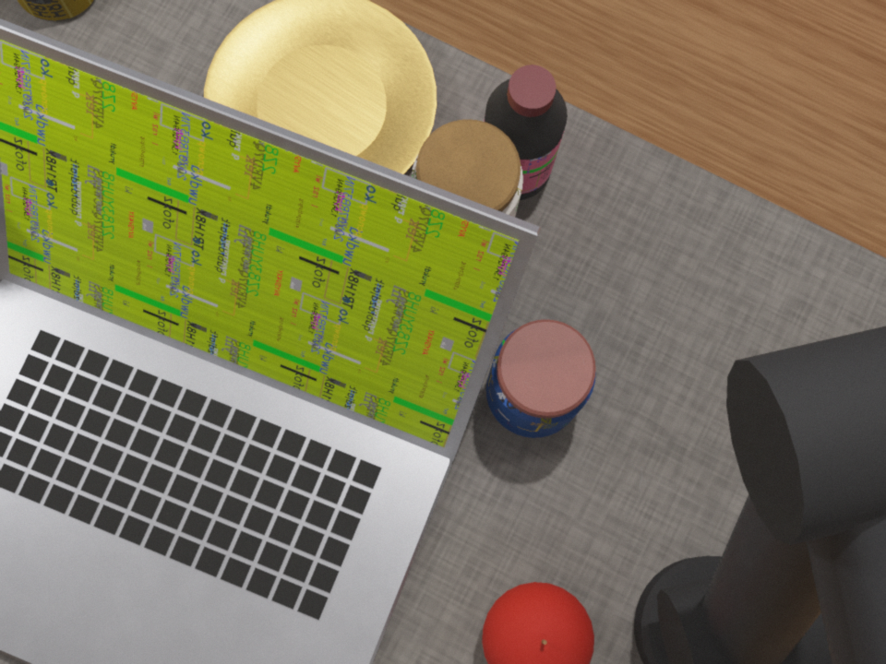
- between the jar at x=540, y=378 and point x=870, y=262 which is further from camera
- Point x=870, y=262.
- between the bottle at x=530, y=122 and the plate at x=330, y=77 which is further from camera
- The plate.
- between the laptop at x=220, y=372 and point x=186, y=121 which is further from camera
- The laptop at x=220, y=372.
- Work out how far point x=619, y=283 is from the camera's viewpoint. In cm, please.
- 83.3cm.
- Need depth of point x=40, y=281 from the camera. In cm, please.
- 80.1cm.
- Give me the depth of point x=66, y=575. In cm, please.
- 76.8cm.
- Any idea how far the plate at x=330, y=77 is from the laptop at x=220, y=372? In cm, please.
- 24.2cm.
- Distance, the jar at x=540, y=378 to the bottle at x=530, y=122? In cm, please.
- 16.6cm.
